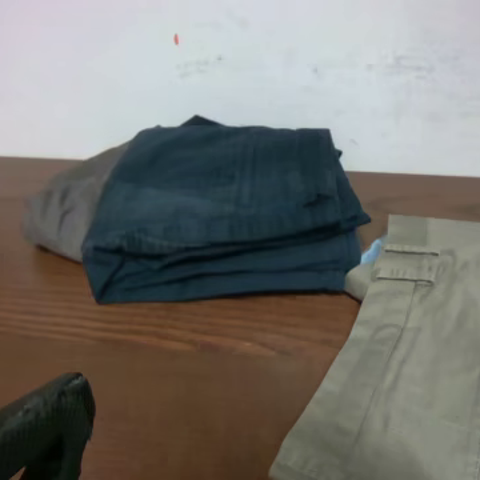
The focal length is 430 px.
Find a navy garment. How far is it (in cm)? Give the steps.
Pixel: (230, 215)
Edge pixels: (95, 214), (357, 198)
Size in the image = √((357 − 95)² + (214 − 198)²) = 262 px
Actual size ≈ 24.7 cm
Depth = focal length × actual size / size in the image = 430 × 24.7 / 262 = 40.5 cm
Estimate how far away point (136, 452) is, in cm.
25.3
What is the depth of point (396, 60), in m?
0.53
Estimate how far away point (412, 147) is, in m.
0.59
